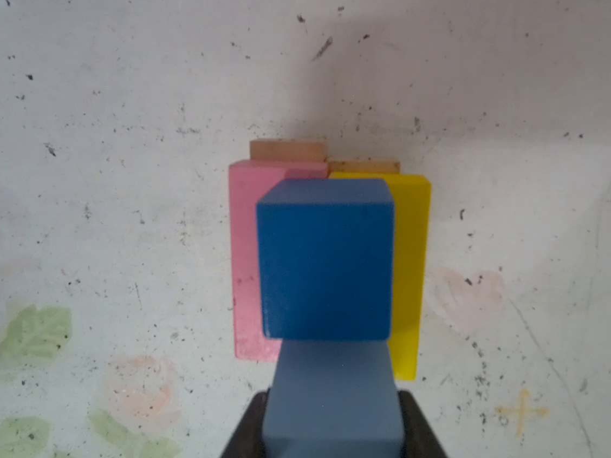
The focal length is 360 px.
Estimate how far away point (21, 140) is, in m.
0.170
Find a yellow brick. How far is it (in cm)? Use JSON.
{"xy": [409, 186], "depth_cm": 10.4}
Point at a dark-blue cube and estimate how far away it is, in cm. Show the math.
Position in the image: (322, 222)
Edges: (259, 259), (392, 259)
Size in the image = 392 - 259 = 133 px
Real size ≈ 2.8 cm
Depth = focal length · real size / size in the image = 360 · 2.8 / 133 = 7.6 cm
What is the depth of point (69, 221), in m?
0.177
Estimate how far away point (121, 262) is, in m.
0.180
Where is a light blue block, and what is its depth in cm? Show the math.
Position in the image: (333, 423)
Edges: (263, 425), (402, 425)
Size in the image = 402 - 263 = 139 px
Real size ≈ 2.9 cm
Depth = focal length · real size / size in the image = 360 · 2.9 / 139 = 7.5 cm
